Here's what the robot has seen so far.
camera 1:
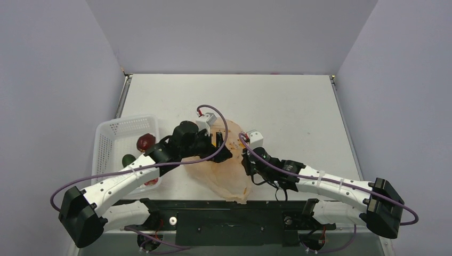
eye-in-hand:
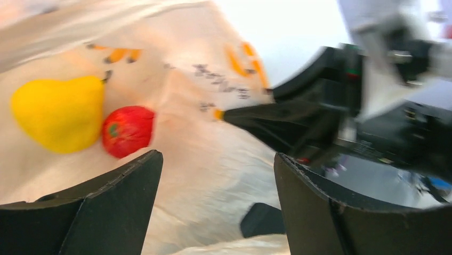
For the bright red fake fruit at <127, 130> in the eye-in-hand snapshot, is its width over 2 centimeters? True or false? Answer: true
